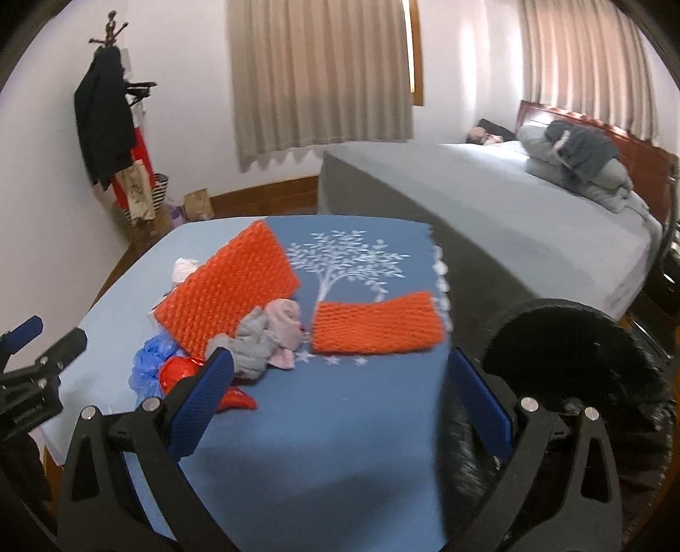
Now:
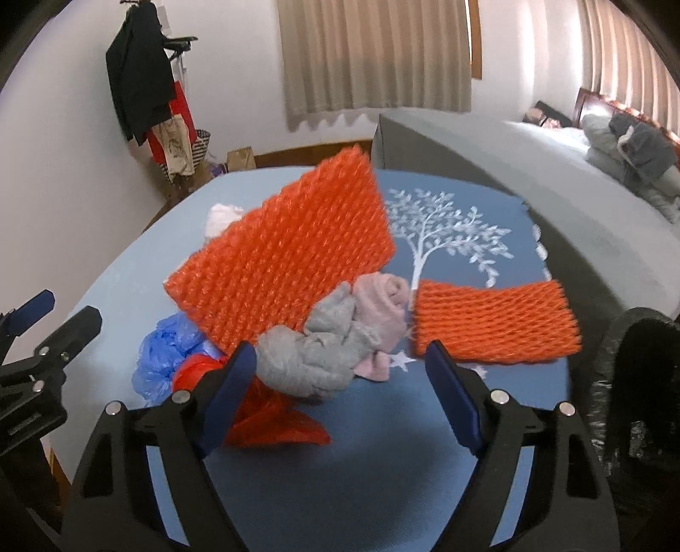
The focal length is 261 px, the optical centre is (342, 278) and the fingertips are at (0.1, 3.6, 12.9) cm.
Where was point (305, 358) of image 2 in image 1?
[233, 348]
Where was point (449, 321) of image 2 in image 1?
[337, 327]
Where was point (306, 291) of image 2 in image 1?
[238, 314]
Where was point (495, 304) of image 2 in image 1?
[374, 313]
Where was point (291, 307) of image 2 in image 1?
[230, 323]
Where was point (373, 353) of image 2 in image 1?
[280, 349]
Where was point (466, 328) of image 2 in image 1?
[349, 331]
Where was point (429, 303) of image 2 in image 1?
[322, 316]
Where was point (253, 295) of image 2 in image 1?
[205, 318]
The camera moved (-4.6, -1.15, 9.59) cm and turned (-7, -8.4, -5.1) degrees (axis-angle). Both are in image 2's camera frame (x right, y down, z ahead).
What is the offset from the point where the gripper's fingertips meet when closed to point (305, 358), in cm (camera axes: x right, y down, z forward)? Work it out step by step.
Match in image 1: (233, 348)
Lens distortion: too large to triangulate
Depth ≈ 11.8 cm
Right of the camera ≈ -1.7 cm
Down from the camera ≈ 3.8 cm
Offset = (right, down, depth) − fingertips = (-1.7, 3.8, 11.8) − (0.1, 3.6, 12.9) = (-1.8, 0.2, -1.1) cm
Is that point where the fingertips would close? yes
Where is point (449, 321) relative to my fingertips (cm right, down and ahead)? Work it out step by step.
Match in image 1: (337, 327)
Lens distortion: too large to triangulate
Depth ≈ 17.3 cm
Right of the camera ≈ 7.7 cm
Down from the camera ≈ 3.0 cm
Offset = (right, down, depth) − fingertips = (7.7, 3.0, 17.3) − (0.1, 3.6, 12.9) = (7.6, -0.6, 4.4) cm
Is that point where the fingertips would close? no
